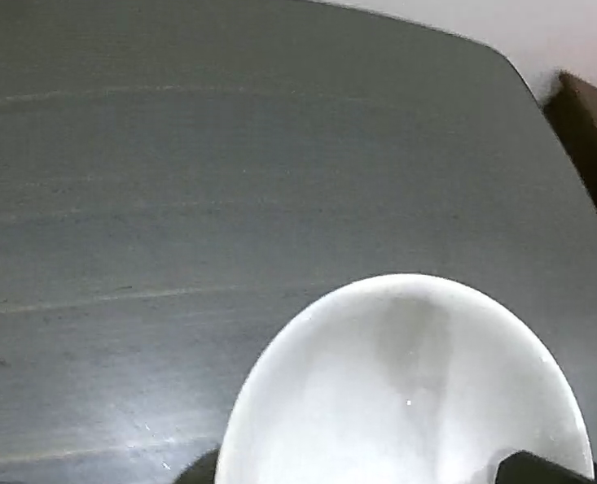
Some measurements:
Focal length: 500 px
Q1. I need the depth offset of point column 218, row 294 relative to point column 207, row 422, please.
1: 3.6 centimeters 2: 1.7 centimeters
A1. 1

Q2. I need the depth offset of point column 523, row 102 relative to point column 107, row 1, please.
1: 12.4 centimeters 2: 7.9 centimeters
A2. 1

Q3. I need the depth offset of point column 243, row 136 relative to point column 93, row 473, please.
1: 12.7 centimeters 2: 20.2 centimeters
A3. 1

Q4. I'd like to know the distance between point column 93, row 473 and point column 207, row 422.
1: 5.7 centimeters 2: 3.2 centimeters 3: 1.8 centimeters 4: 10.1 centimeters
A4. 1

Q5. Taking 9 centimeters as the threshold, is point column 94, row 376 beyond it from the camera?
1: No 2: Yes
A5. 2

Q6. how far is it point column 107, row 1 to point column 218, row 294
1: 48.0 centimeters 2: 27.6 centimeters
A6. 2

